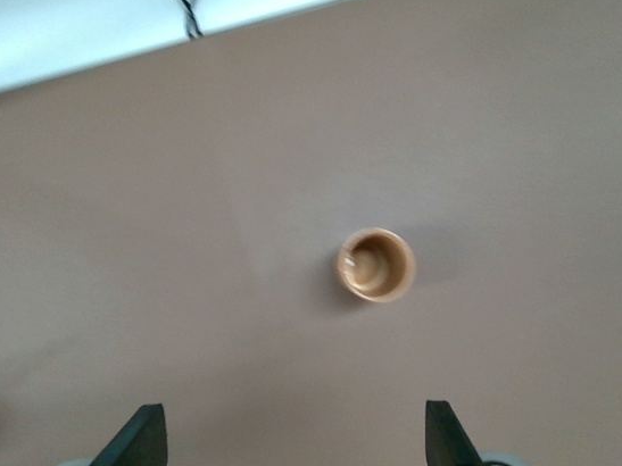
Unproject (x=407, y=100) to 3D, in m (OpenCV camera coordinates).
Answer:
(0.137, -0.187, 0.623)

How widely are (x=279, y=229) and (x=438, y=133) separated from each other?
261 mm

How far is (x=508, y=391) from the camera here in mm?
591

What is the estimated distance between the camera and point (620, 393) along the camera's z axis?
58.8cm

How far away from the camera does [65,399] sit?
603mm

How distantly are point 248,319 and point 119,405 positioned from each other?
0.212 m

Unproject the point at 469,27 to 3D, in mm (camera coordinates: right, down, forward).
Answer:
(226, -293, 629)

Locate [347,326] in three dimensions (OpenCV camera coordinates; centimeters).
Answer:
(5.1, 13.0, 60.3)

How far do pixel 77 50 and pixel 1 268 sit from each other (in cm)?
32.4

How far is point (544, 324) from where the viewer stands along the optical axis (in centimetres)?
59.7

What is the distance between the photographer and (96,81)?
63.5 cm

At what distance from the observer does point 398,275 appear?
52.2 centimetres

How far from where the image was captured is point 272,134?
2.047 ft

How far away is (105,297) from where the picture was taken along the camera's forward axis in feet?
2.010

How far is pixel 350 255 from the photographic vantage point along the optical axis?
583mm

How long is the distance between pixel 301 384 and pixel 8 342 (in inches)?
16.09

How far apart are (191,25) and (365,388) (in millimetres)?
566

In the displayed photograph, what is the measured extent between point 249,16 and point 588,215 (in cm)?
55.8
